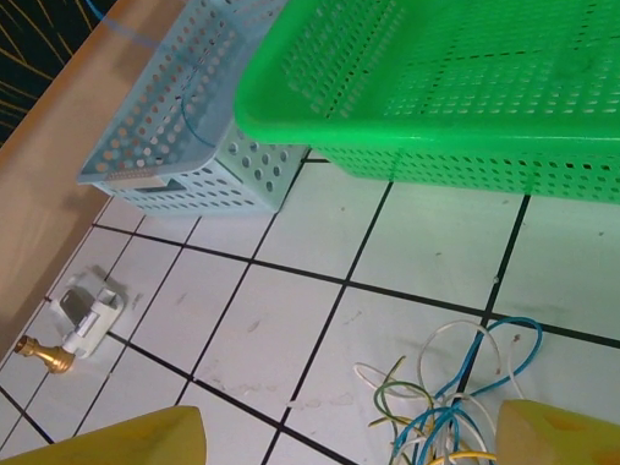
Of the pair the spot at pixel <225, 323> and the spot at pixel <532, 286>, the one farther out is the spot at pixel <225, 323>.
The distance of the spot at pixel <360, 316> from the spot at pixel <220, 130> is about 311 mm.
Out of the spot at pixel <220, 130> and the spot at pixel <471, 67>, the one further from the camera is the spot at pixel <220, 130>.
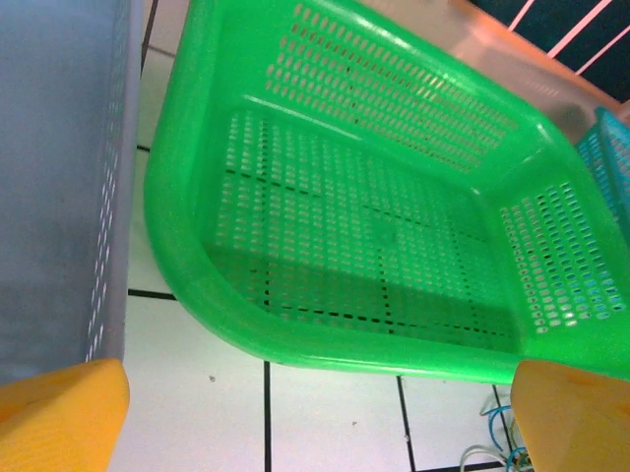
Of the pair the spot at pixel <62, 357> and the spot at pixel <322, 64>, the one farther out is the spot at pixel <322, 64>.
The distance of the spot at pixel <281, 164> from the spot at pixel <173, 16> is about 159 mm.
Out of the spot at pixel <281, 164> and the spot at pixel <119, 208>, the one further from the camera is the spot at pixel <281, 164>.
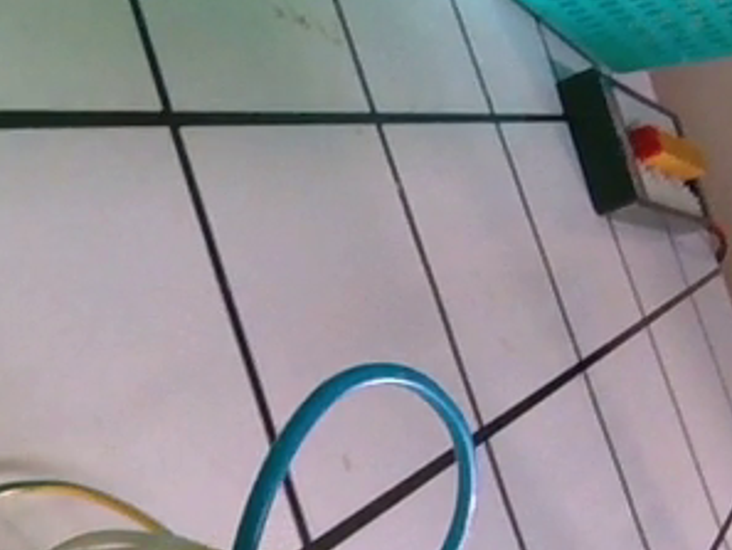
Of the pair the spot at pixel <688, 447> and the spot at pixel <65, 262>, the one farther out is the spot at pixel <688, 447>.
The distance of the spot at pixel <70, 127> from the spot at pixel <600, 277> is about 299 mm.
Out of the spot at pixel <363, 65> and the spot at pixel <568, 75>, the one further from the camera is the spot at pixel <568, 75>.
